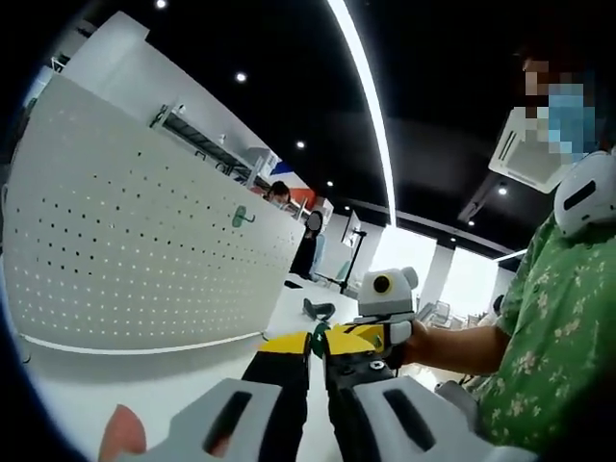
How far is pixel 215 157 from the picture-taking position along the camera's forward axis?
8.572 feet

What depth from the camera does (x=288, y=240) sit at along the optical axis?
22.42 inches

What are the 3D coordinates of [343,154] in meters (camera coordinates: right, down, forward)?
(0.557, -1.520, 3.570)

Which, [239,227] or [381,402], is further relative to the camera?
[239,227]

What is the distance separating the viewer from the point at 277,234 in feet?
1.697

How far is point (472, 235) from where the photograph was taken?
13.605ft

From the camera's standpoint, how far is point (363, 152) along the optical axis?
3.276 metres

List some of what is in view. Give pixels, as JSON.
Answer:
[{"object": "white tabletop", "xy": [173, 385]}, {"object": "green patterned shirt", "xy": [549, 337]}, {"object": "tall white pegboard", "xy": [135, 250]}]

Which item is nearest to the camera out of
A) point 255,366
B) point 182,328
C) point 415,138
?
point 255,366

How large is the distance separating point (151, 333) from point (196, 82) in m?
3.025

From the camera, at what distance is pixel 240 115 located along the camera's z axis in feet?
8.882

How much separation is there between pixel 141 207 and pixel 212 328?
0.314 meters

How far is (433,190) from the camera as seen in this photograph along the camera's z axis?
134.67 inches

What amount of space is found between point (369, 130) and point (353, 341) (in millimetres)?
3138

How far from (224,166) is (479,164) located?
387.8 centimetres

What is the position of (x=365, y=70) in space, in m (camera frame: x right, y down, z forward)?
(0.429, -1.364, 1.232)

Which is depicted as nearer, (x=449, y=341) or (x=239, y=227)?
(x=449, y=341)

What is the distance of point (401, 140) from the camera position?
2.538 m
